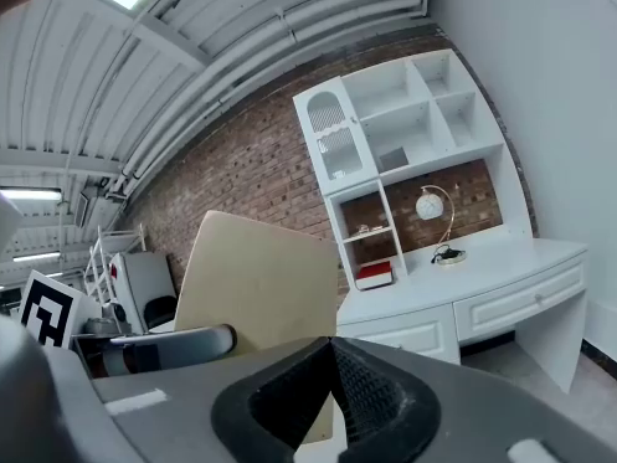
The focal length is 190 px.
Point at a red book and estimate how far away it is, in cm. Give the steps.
Position in the image: (371, 277)
Endpoints: (356, 280), (391, 272)
Apparent span = sqrt((391 - 356)**2 + (280 - 272)**2) = 36 px
True span ~ 16.3 cm
Depth = focal length * true span / apparent span = 190 * 16.3 / 36 = 86.0 cm
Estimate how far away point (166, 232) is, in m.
1.792
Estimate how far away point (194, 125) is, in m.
1.407
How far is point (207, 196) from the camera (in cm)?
156.1
